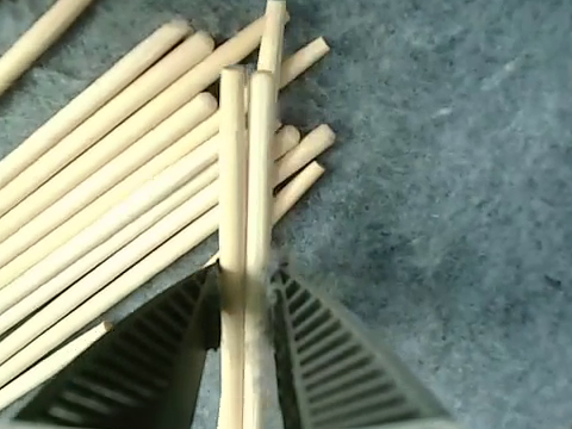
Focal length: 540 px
> Quick one: how much further out is point (x=514, y=284) than point (x=137, y=6)?
Options: 15 mm | 33 mm | 72 mm
33 mm
> point (x=11, y=137) further from lens than point (x=563, y=311)
Options: No | Yes
No
> How much distance separates the camera from point (x=104, y=30)?
Options: 214 mm | 369 mm | 124 mm | 636 mm
124 mm
> How long would a straight line from point (x=511, y=149) to point (x=104, y=30) be?
Options: 104 mm | 61 mm
104 mm
> In this photo, does point (x=527, y=50) lie less than 60 mm from the point the shot was taken from?
Options: Yes | No
No
> how far is point (x=563, y=311) from point (x=137, y=6) in real life
Options: 209 mm | 140 mm | 314 mm | 93 mm
140 mm
> Estimate how far from the lens point (x=511, y=149) is.
Options: 237 mm | 407 mm | 138 mm
138 mm
